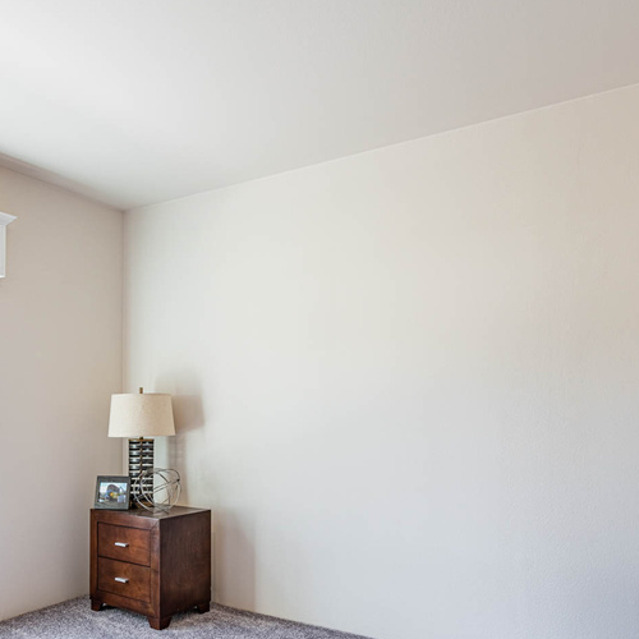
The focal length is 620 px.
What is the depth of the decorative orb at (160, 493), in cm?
408.2
